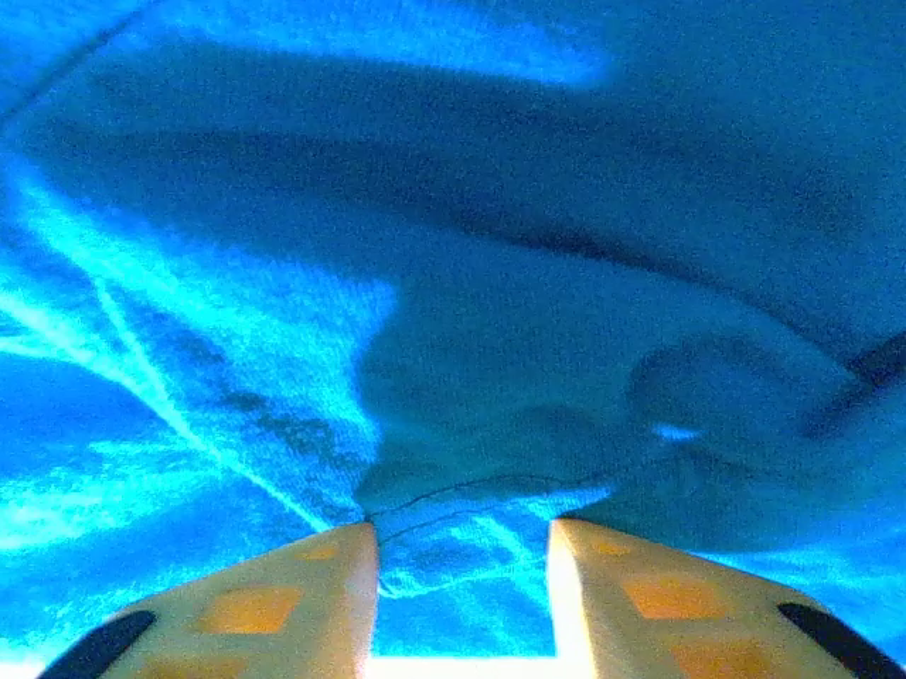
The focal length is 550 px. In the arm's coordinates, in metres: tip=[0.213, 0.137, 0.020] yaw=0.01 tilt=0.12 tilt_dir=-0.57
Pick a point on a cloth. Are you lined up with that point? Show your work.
Cloth: pixel (455, 275)
Going straight down, the gripper lands at: (464, 549)
Offset right in the picture ≈ -0.001 m
Offset up in the picture ≈ 0.053 m
Picture right, in the arm's axes = (cos(yaw), sin(yaw)) = (cos(0.01), sin(0.01)) = (1.000, 0.010)
Picture up, in the arm's axes = (-sin(yaw), cos(yaw)) = (-0.010, 1.000)
Move = offset right × picture right + offset up × picture up = -0.001 × (1.000, 0.010) + 0.053 × (-0.010, 1.000) = (-0.002, 0.053) m
Goal = tip + move = (0.213, 0.137) + (-0.002, 0.053) = (0.211, 0.190) m
Length of the move = √((-0.002)² + 0.053²) = 0.053 m
Lined up (within 0.02 m)? 0.053 ≥ 0.02, so no
